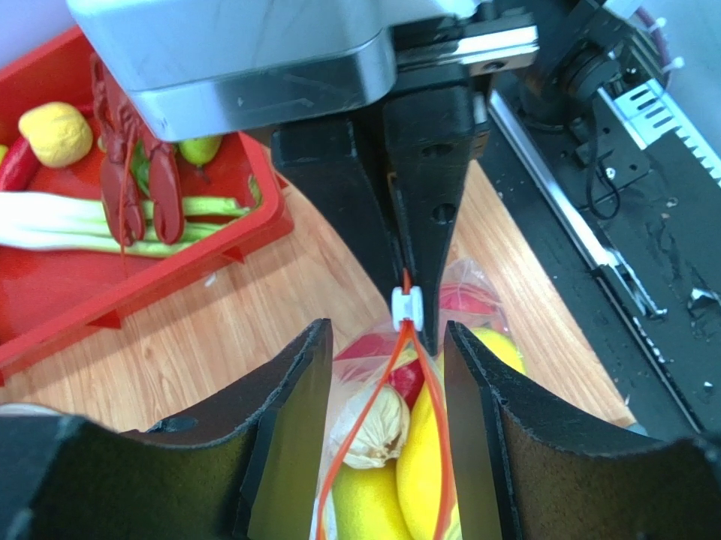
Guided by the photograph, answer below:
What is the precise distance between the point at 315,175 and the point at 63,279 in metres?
0.510

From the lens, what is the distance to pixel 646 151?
39.7 cm

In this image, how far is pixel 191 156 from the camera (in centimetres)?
49.7

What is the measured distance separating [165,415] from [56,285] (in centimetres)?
19.6

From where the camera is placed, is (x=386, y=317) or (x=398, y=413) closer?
(x=398, y=413)

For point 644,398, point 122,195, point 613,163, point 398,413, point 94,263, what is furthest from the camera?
point 94,263

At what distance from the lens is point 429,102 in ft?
0.387

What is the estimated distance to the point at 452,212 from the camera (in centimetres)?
15.2

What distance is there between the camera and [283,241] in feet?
1.569

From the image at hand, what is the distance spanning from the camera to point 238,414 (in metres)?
0.082

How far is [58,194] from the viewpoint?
22.06 inches

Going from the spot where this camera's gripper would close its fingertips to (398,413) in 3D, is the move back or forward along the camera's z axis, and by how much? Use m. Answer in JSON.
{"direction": "forward", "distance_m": 0.107}

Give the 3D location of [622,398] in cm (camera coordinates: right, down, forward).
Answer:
(21.0, 10.3, 37.5)

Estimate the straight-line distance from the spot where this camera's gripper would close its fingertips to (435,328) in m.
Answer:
0.053

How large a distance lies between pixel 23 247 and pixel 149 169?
0.593 ft

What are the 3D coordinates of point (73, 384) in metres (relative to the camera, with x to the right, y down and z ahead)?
(-0.291, 0.116, 0.509)

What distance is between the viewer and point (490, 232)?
42.6cm

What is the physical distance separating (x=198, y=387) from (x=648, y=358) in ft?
1.306

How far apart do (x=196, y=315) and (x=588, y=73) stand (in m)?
0.397

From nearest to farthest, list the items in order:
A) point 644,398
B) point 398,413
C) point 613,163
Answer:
point 398,413, point 644,398, point 613,163

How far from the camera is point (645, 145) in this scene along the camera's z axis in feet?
1.308

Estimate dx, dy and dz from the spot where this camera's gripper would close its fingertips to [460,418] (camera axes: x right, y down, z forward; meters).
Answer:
(0.014, 0.014, -0.038)

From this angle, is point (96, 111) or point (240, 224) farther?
point (96, 111)

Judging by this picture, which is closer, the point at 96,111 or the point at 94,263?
the point at 96,111

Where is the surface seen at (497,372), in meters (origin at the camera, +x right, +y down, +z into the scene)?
(0.030, 0.022, 0.103)

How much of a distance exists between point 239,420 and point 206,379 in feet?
1.375

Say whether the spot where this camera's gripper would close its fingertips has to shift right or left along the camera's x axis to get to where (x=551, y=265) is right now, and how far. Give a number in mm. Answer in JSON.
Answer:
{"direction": "right", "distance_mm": 157}
